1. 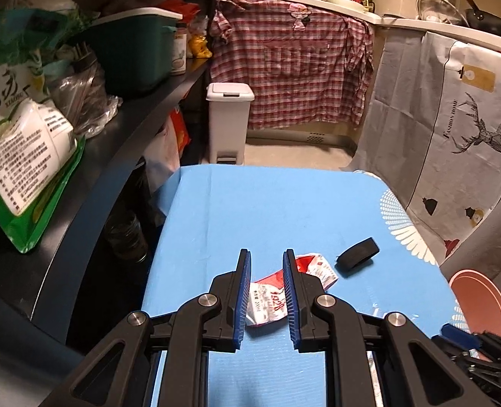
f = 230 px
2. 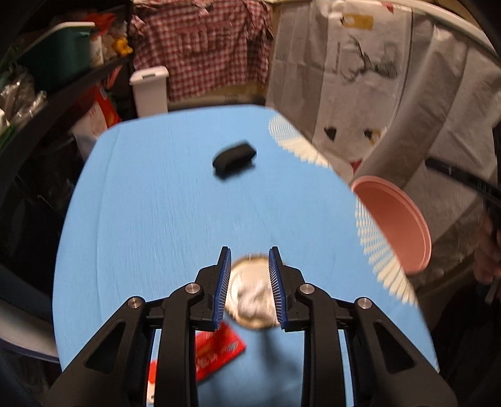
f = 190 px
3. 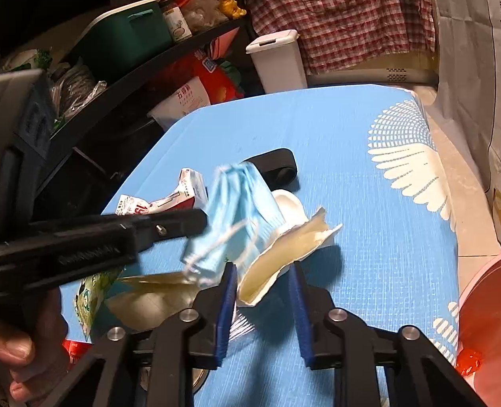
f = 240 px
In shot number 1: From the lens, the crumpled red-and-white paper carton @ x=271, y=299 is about 240 millimetres away.
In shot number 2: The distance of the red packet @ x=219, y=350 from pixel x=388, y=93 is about 668 millimetres.
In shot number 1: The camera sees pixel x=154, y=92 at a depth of 387 millimetres.
